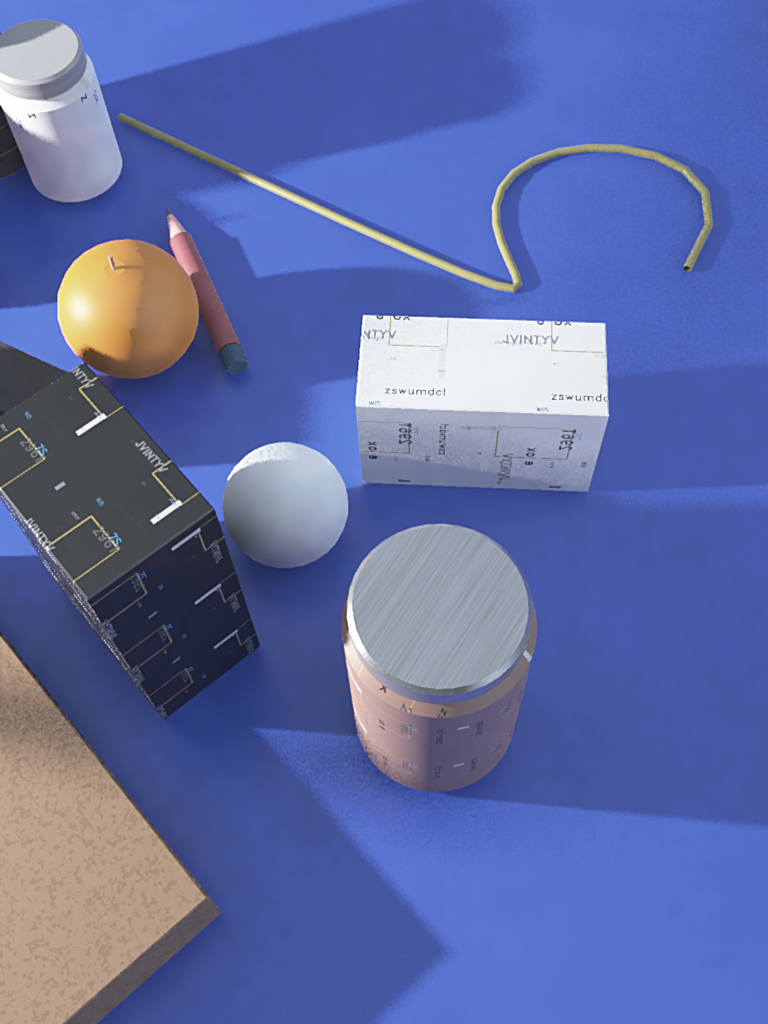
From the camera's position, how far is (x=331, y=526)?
0.59 meters

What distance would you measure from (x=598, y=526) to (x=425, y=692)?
22.7cm

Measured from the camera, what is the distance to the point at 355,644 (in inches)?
17.99

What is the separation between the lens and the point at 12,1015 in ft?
1.60

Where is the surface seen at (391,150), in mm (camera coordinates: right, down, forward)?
(5, -244, 773)

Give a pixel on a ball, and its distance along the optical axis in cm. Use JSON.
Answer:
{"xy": [285, 505], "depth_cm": 57.7}

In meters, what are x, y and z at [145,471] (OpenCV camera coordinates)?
(-0.100, -0.017, 0.479)

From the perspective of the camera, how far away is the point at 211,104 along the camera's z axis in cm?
79.7

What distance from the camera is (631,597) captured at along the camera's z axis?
0.62m

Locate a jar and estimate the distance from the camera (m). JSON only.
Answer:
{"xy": [438, 654], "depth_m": 0.451}

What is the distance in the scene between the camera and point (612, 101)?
0.79 m

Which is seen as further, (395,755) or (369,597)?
(395,755)

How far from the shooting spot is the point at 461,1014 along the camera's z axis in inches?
20.61

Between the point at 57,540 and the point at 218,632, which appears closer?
the point at 57,540

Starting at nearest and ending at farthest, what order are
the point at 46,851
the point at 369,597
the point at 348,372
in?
the point at 369,597
the point at 46,851
the point at 348,372

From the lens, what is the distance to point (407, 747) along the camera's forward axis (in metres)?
0.51

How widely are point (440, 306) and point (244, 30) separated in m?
0.29

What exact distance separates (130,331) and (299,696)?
0.22 m

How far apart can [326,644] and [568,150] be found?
0.38 meters
